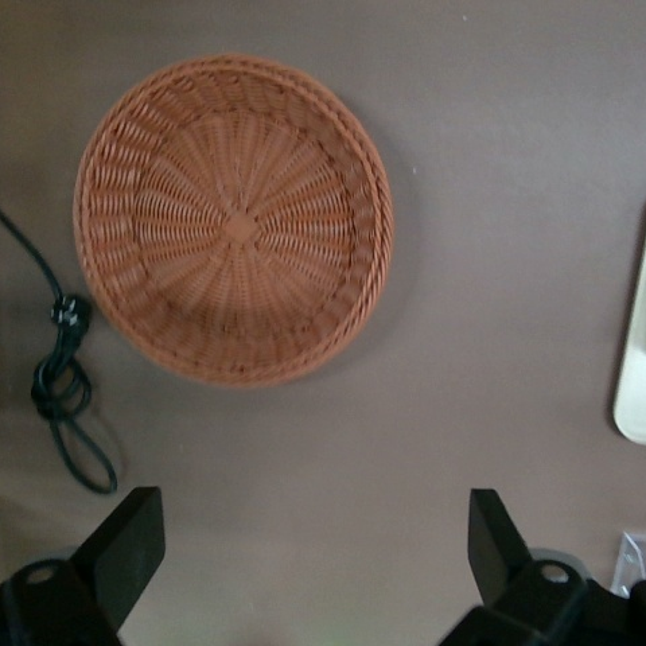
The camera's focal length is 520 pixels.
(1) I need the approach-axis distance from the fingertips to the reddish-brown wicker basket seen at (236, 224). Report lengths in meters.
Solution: 0.364 m
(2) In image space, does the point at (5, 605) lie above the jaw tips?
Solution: no
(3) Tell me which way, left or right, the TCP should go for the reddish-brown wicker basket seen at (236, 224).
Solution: left
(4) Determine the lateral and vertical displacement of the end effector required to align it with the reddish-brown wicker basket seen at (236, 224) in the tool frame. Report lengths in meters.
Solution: left by 0.105 m, up by 0.096 m
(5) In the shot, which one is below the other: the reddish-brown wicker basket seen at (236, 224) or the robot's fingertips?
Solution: the robot's fingertips
